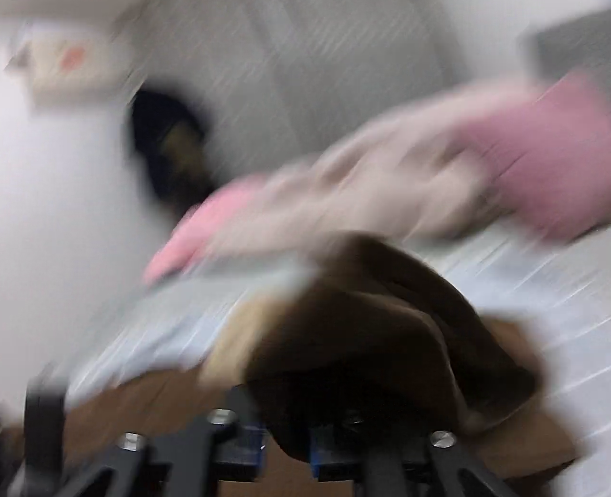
Input: Let me know the depth of the dark garment near (171, 149). (Unit: cm)
Output: about 177 cm
Input: So how far away from us is the point at (300, 47) in this picture in cm?
Output: about 171 cm
Input: From the camera's viewpoint, is the point at (54, 313) closer in than the point at (144, 172)?
Output: yes
